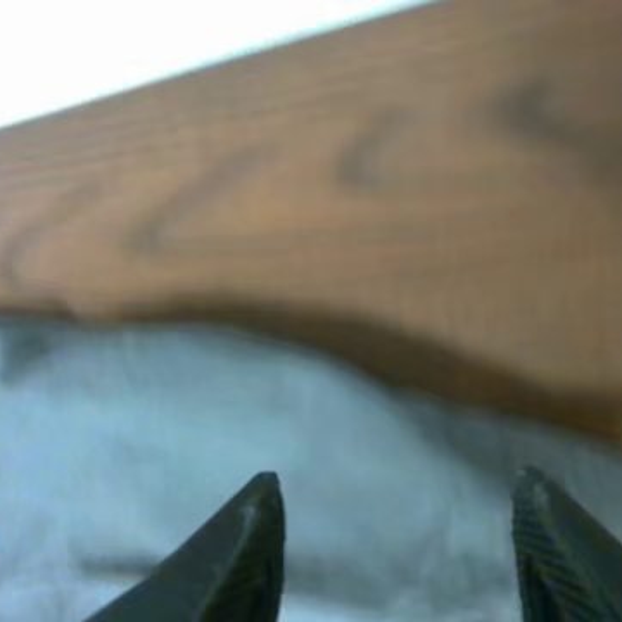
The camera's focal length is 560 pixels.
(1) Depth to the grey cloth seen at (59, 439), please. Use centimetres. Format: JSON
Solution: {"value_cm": 33.3}
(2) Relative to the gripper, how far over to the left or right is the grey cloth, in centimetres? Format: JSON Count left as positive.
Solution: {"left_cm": 20.1}
